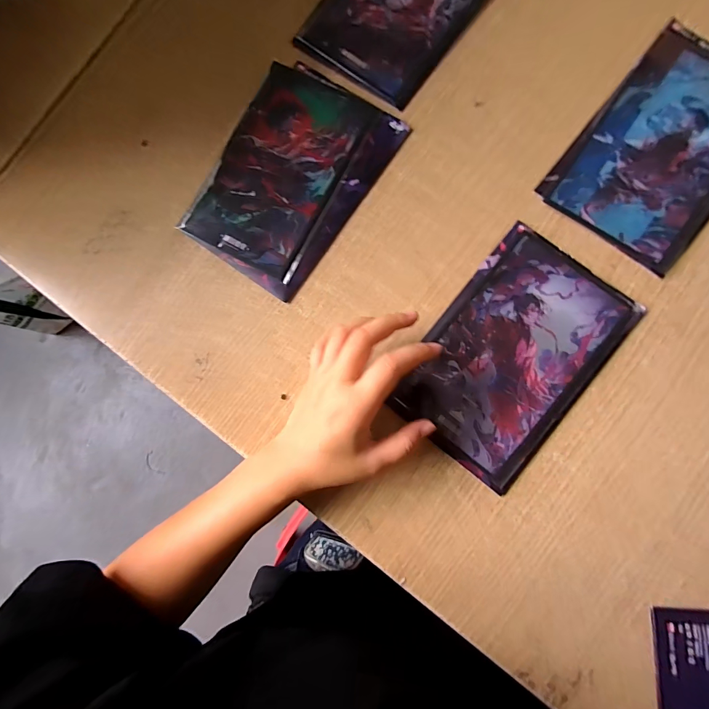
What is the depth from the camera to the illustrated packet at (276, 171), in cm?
32.0
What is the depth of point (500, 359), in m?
0.286
